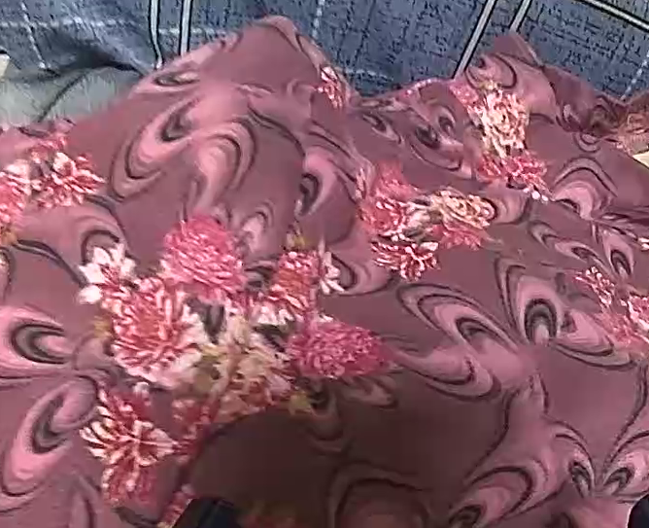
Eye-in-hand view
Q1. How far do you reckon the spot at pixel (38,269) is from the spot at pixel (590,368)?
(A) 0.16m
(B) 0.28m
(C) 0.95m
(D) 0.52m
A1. (A)

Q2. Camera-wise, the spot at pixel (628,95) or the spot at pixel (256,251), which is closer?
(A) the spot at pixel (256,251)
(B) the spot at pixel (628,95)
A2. (A)

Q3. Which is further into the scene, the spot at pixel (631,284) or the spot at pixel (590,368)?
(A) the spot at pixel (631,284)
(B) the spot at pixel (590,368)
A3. (A)

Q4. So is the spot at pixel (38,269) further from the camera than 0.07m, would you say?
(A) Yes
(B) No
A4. (A)

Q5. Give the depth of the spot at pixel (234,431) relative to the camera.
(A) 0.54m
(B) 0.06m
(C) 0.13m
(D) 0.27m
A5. (C)

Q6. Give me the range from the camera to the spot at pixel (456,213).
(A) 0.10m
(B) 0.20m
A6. (B)

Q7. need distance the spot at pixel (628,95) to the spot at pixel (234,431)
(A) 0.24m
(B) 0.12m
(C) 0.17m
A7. (A)

